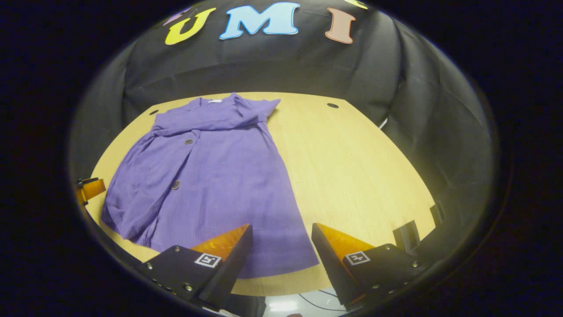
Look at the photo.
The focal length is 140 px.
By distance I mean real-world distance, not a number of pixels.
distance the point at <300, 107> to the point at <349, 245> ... 49.4 cm
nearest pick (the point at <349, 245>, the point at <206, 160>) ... The point at <349, 245>
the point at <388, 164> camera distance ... 29.3 cm
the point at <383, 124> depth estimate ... 62.3 cm
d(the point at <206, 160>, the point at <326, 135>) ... 29.1 cm
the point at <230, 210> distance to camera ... 17.7 cm
